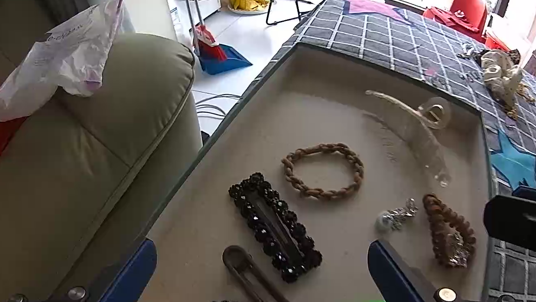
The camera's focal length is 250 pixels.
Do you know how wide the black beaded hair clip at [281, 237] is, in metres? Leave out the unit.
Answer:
0.029
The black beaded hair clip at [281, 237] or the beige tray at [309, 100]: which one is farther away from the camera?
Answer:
beige tray
